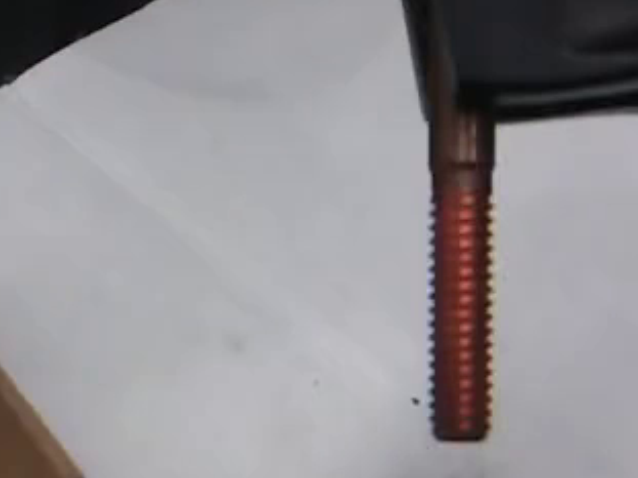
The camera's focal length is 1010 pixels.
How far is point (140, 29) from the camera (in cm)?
46.3
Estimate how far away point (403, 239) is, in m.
0.42
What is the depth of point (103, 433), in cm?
33.7
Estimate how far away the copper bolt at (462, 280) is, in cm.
12.2
